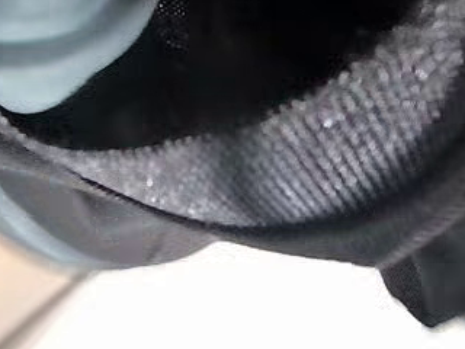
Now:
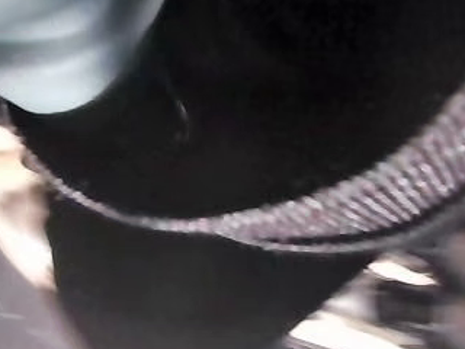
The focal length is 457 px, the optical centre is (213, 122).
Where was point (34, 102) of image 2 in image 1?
on the gripper
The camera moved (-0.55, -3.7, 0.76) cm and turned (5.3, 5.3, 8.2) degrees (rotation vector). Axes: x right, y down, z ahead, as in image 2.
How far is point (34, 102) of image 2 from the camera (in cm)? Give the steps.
In image 1: it moves with the camera, so can't triangulate
Depth ≈ 7.8 cm
